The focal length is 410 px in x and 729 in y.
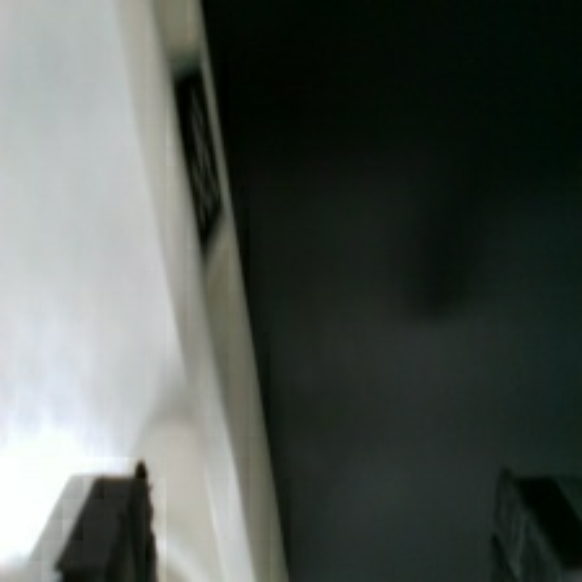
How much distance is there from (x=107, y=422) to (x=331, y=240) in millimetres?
71

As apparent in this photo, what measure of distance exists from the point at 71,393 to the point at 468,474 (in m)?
0.115

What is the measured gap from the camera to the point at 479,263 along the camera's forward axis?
0.107m

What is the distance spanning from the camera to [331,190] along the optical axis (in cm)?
10.4

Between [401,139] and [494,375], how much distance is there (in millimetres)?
47

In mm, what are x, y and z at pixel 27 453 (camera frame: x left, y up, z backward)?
(80, -28, -122)

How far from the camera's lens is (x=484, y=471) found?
0.120 m

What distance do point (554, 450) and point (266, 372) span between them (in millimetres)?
83

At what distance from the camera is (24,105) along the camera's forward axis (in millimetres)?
100

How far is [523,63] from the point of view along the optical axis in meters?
0.096

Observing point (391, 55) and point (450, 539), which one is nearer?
point (391, 55)

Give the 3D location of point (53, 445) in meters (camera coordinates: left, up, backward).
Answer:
(0.071, -0.026, -0.121)

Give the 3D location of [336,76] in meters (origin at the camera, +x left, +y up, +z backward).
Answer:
(-0.010, 0.028, -0.098)

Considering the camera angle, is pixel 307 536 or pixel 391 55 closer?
pixel 391 55

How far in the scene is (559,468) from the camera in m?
0.119

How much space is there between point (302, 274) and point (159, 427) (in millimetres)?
49

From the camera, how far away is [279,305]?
0.111m

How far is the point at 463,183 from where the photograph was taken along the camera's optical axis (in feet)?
0.335

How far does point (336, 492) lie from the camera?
4.84 inches

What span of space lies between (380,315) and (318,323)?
17 millimetres

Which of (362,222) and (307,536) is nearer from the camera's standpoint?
(362,222)
